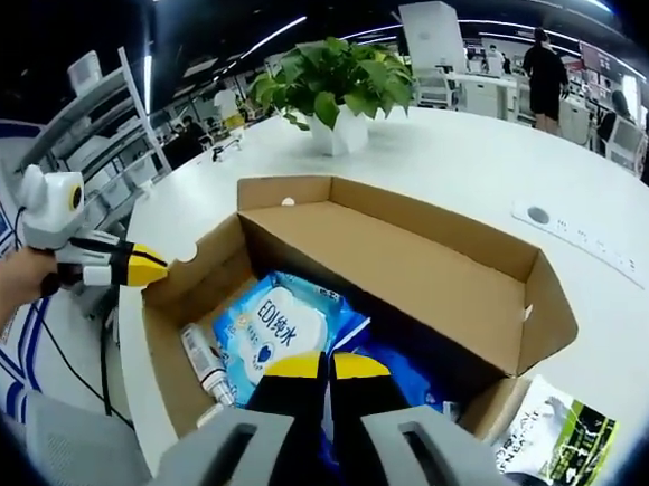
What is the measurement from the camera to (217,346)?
0.726 ft

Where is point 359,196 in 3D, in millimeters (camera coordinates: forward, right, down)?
(314, 48, -64)

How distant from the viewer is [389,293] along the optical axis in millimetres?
136

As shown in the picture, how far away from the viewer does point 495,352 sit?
8.8cm

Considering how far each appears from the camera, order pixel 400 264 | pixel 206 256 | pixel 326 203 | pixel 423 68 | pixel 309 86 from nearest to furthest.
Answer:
1. pixel 400 264
2. pixel 206 256
3. pixel 326 203
4. pixel 309 86
5. pixel 423 68

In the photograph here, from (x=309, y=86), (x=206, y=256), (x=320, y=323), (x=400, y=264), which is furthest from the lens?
(x=309, y=86)

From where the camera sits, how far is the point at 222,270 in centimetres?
26.7

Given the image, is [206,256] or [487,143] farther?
[487,143]

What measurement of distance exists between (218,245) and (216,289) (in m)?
0.059

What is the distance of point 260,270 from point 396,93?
43.5cm

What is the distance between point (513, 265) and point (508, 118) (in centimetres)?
330.4

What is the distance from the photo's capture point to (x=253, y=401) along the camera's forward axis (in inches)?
2.47

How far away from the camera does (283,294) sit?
175mm

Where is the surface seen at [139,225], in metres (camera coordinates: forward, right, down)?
(0.672, -0.683, -0.071)

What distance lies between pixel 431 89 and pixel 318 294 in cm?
326.6

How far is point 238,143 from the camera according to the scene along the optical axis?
914 mm

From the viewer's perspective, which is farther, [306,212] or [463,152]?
[463,152]

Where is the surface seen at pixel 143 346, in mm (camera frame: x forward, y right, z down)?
(249, -271, 153)

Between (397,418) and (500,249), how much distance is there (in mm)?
213

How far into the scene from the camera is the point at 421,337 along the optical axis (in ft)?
0.385

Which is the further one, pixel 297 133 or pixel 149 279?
pixel 297 133

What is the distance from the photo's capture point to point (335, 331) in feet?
0.408

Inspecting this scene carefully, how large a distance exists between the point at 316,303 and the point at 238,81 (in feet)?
22.731
